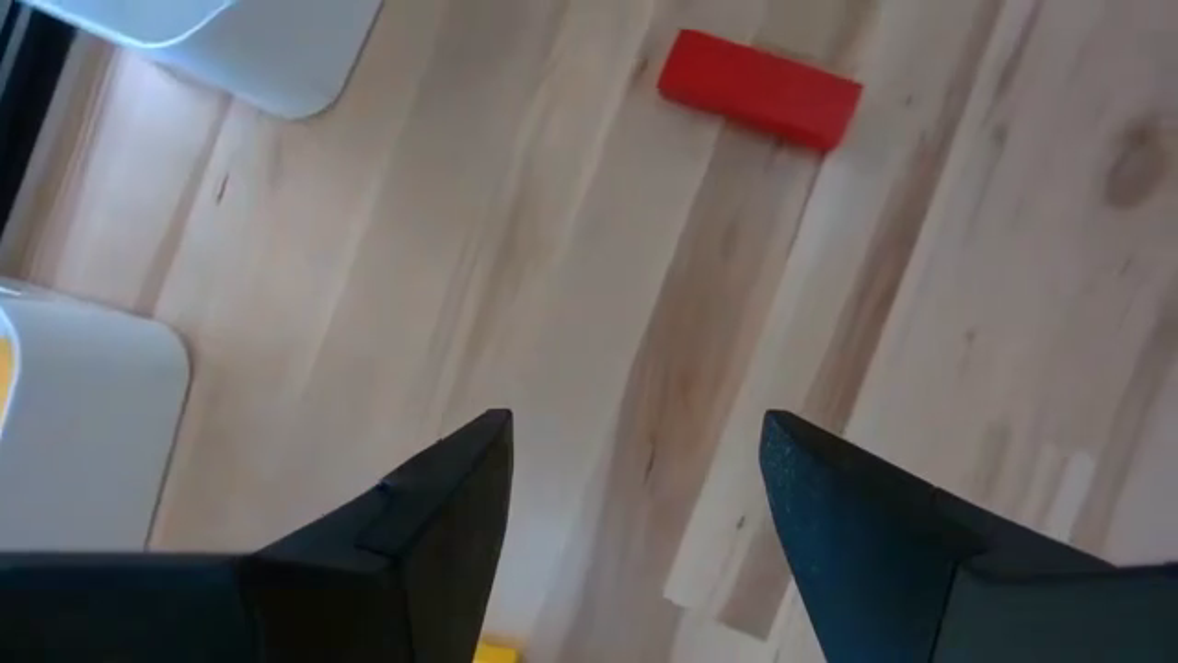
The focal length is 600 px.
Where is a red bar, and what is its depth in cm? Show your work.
Location: (733, 81)
Edges: (668, 57), (849, 120)
Size in the image = sqrt((849 - 668)**2 + (120 - 57)**2) = 192 px
Actual size ~ 7.5 cm
Distance = focal length * actual size / size in the image = 600 * 7.5 / 192 = 23.4 cm
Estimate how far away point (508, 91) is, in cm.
26.2
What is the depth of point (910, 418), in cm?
23.1
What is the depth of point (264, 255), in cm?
27.6
